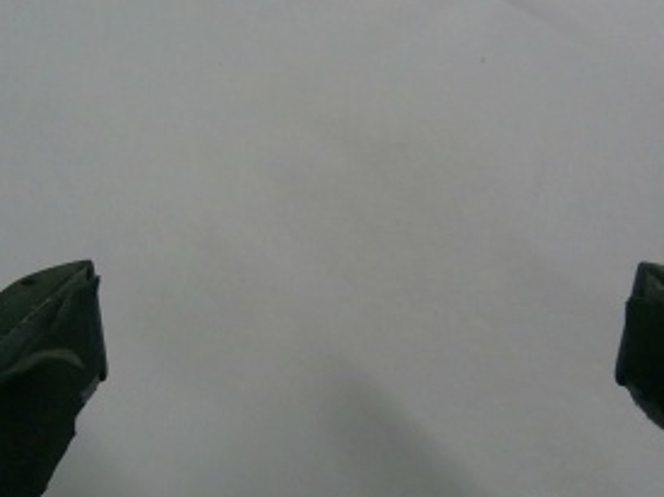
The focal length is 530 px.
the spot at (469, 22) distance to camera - 24.7 centimetres.
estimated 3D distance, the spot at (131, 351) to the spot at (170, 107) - 10.2 centimetres.
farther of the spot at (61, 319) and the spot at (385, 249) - The spot at (385, 249).
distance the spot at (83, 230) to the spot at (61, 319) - 11.5 centimetres.
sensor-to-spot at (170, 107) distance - 21.1 centimetres.
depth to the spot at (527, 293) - 18.0 centimetres.
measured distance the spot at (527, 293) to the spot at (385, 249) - 5.0 centimetres.
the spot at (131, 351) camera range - 16.1 centimetres.
